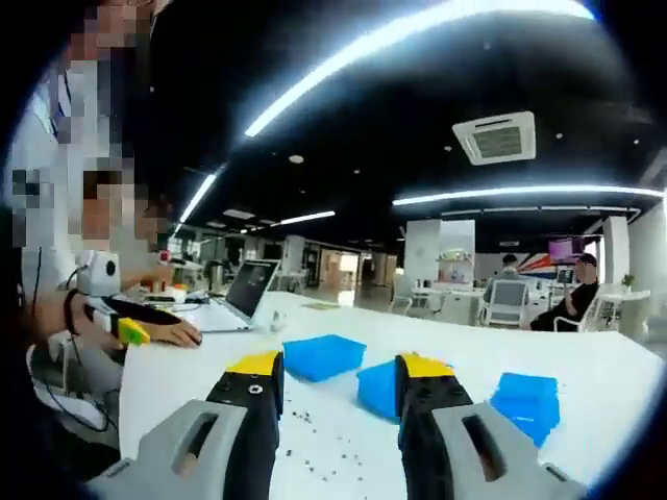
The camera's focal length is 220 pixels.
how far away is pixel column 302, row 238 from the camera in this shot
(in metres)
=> 5.18
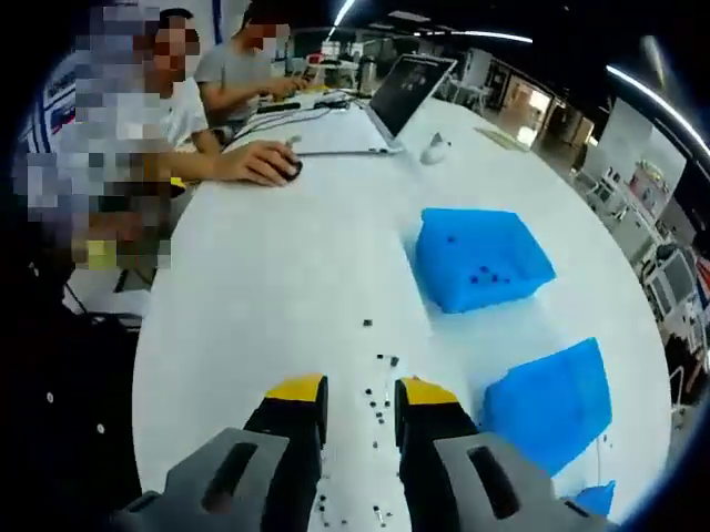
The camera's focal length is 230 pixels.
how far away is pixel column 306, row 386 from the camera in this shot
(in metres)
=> 0.09
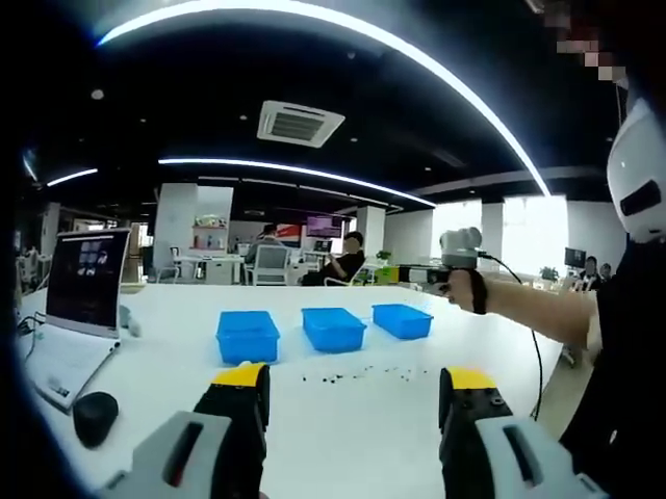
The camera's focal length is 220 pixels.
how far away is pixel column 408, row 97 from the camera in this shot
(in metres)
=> 1.67
